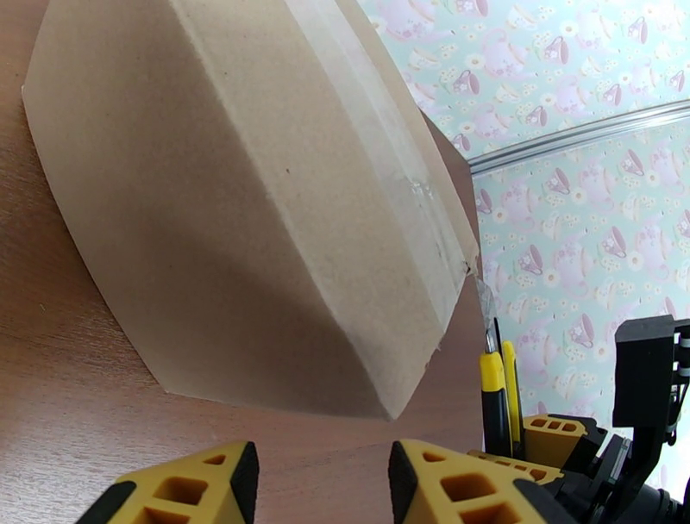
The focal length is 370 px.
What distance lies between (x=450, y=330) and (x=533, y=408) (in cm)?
29.5

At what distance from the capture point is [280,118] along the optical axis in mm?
90

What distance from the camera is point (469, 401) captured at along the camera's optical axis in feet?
1.757

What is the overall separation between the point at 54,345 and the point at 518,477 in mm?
222

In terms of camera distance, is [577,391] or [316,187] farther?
[577,391]

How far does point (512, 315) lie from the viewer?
67.3 centimetres

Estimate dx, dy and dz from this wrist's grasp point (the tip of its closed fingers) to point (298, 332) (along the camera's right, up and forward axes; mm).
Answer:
(-11, 31, 16)

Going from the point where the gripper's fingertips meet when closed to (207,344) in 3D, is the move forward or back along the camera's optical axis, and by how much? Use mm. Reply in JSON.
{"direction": "forward", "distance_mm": 50}

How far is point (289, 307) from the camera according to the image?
0.102m

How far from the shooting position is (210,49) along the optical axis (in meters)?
0.074

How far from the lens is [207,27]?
0.073m

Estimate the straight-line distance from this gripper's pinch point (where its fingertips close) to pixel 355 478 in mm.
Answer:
275

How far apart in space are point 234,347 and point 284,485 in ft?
0.633

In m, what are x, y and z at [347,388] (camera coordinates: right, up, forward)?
(0.006, -0.036, 0.109)

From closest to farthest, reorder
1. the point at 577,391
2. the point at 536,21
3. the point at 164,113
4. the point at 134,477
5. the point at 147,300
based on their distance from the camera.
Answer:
the point at 134,477, the point at 164,113, the point at 147,300, the point at 536,21, the point at 577,391

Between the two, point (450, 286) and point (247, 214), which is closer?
point (247, 214)

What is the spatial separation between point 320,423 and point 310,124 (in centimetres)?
26.4

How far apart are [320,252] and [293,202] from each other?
0.014 meters

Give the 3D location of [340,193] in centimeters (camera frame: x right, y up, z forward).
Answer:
(0.4, 2.2, 10.2)

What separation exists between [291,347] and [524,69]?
26.26 inches

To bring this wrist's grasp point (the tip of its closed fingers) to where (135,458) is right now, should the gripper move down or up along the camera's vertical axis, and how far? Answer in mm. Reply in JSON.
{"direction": "down", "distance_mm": 69}

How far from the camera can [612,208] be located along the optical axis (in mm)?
555

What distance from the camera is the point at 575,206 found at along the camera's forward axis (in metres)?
0.619

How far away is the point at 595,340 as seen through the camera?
533 millimetres

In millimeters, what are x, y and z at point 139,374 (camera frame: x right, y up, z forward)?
(-117, -64, 197)

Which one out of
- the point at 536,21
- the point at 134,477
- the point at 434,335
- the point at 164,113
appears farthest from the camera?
the point at 536,21
